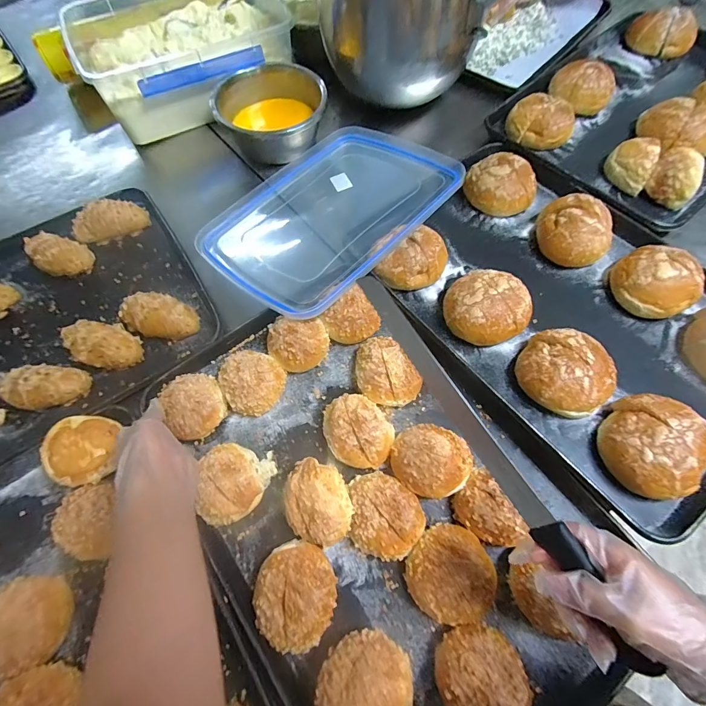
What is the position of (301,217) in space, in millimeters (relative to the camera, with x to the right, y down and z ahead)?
(-93, -247, 675)

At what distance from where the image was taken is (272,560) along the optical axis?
16.42 inches

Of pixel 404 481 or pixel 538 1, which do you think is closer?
pixel 404 481

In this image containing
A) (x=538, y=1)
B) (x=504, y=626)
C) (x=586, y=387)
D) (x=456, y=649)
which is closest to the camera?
(x=456, y=649)

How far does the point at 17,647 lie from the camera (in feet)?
1.255

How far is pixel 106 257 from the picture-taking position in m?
0.668

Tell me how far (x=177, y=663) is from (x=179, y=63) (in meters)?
0.933

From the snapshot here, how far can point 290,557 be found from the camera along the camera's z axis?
0.414 meters

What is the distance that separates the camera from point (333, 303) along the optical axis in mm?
539

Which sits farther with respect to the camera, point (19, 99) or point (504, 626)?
point (19, 99)

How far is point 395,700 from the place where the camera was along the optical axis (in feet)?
1.108

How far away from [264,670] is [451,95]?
1.074m

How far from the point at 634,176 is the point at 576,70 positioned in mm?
264

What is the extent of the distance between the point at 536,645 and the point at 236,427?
17.20 inches

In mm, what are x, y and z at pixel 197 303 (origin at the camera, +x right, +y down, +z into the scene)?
(-261, -83, 622)

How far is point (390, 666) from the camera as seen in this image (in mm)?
353

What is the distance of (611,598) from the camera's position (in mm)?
247

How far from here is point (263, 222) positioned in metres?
0.670

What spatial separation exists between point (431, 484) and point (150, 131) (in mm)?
847

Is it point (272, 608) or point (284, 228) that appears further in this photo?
point (284, 228)

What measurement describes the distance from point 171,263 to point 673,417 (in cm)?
76.7

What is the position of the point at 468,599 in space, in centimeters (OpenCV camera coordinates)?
(12.0, 25.7, 38.4)

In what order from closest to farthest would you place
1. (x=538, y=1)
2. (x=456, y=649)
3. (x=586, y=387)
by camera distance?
1. (x=456, y=649)
2. (x=586, y=387)
3. (x=538, y=1)
